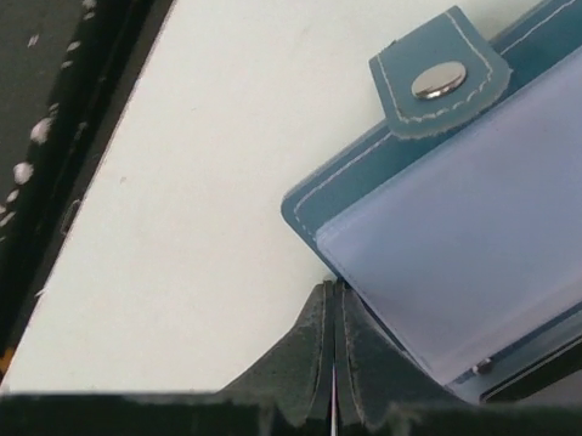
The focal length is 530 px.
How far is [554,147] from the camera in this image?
120mm

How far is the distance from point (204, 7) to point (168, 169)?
0.041 metres

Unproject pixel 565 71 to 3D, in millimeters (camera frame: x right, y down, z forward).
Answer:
(62, -33, 114)

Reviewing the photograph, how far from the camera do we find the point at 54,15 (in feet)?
0.409

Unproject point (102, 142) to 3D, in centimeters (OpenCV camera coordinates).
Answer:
(-4.7, -1.9, 13.8)

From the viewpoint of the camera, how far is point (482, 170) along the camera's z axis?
12.4 centimetres

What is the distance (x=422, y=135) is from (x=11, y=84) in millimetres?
98

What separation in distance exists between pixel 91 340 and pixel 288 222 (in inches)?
2.85

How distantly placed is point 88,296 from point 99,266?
0.037 feet

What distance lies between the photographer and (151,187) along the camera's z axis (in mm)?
142

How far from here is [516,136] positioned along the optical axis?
0.394 ft

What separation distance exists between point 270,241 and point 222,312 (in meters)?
0.028

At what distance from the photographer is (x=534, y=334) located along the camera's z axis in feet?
0.459

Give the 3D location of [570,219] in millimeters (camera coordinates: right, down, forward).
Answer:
(71, 0, 126)

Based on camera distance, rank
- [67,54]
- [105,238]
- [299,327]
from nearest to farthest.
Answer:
[299,327]
[67,54]
[105,238]

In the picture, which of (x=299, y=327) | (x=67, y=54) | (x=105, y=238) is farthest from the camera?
(x=105, y=238)

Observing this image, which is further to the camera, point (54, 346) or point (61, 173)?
point (54, 346)

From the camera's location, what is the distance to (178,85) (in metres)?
0.131

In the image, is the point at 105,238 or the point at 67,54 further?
the point at 105,238

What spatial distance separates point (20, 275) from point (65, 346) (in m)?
0.026

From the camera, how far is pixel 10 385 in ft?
0.562

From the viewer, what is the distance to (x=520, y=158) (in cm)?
12.2

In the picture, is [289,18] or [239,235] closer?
[289,18]
